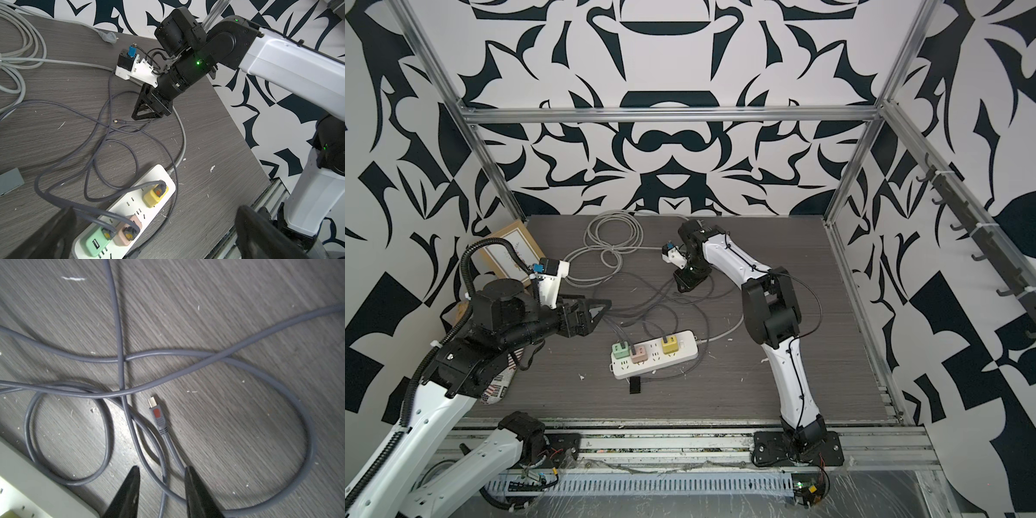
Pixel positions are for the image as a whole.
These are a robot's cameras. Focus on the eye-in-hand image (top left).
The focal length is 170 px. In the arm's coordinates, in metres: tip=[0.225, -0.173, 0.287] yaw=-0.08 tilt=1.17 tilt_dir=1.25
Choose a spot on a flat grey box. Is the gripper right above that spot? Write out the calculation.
Flat grey box: pixel (5, 183)
Going straight down, the gripper lands at: (84, 240)
Offset right in the picture ≈ -0.129 m
Offset up in the picture ≈ 0.070 m
Picture right, in the arm's axes = (cos(yaw), sin(yaw)) = (cos(-0.08), sin(-0.08)) = (0.997, -0.080)
Picture up, in the arm's axes = (-sin(yaw), cos(yaw)) = (0.080, 0.997)
Move = offset right × picture right + offset up × picture up = -0.129 × (0.997, -0.080) + 0.070 × (0.080, 0.997) = (-0.123, 0.080) m
New position = tip + move = (0.225, -0.173) + (-0.123, 0.080) = (0.102, -0.093) m
Distance to move = √((-0.123)² + 0.080²) = 0.147 m
Lined up (within 0.02 m)? 0.147 ≥ 0.02, so no
